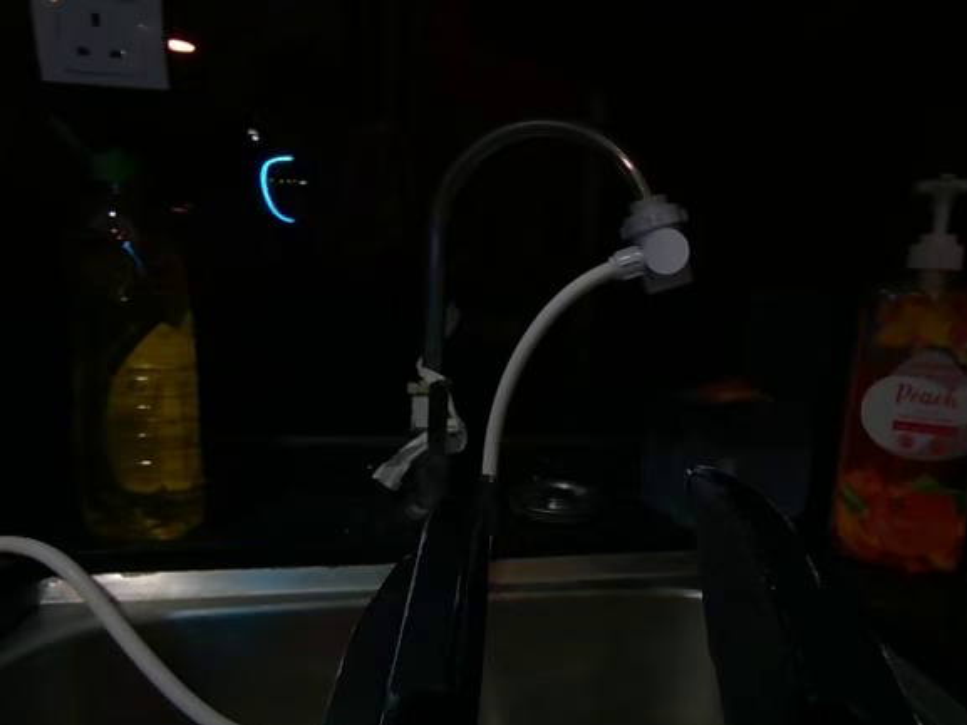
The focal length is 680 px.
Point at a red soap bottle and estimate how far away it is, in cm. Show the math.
Position in the image: (929, 334)
Opposite edges: (890, 565), (956, 177)
Apparent span = √((956 - 890)² + (565 - 177)²) = 394 px
Actual span ≈ 27.0 cm
Distance = focal length × actual span / apparent span = 680 × 27.0 / 394 = 46.6 cm
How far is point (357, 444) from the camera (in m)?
0.559
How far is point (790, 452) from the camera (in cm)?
55.6
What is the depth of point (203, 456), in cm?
53.3
